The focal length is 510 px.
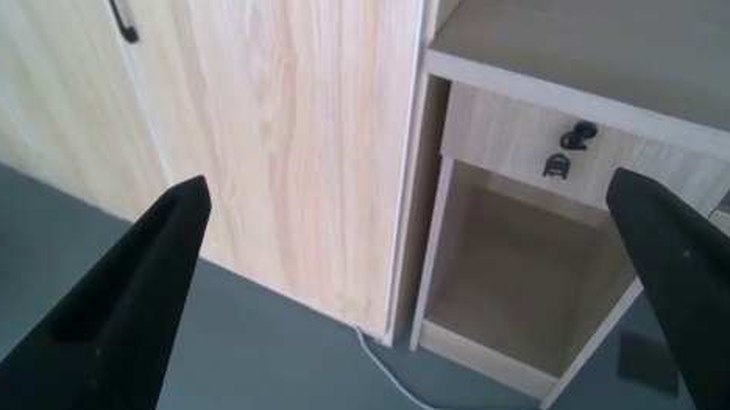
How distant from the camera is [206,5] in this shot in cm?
61.0

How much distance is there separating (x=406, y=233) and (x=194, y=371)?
0.57 meters

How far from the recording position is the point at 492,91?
539 millimetres

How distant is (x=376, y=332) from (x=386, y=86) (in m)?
0.57

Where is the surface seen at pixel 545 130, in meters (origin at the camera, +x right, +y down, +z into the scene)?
(0.188, -0.077, 0.543)

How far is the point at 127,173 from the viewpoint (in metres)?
1.00

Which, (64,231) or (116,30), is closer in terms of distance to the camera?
(116,30)

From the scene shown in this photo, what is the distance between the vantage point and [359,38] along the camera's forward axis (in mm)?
552

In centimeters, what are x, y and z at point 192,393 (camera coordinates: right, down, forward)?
(-34.2, 37.6, 101.3)

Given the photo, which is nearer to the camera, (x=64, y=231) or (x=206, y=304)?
(x=206, y=304)

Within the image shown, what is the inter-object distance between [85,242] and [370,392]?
793mm

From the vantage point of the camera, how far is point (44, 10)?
0.76 metres

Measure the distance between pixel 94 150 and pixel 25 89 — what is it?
0.511ft

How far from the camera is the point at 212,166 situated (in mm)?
839

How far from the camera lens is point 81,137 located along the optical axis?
0.98m

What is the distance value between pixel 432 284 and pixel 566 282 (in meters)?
0.31

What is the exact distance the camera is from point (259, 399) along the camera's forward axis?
1.01 meters

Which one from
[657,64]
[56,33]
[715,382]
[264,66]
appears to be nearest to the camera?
[715,382]

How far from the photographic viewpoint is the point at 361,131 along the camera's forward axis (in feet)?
2.12

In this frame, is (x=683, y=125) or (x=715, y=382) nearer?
(x=715, y=382)

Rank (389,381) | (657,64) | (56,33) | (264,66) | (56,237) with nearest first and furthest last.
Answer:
1. (657,64)
2. (264,66)
3. (56,33)
4. (389,381)
5. (56,237)

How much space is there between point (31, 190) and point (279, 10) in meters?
1.14

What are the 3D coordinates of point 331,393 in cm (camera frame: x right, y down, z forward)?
(-6.7, 37.7, 101.9)
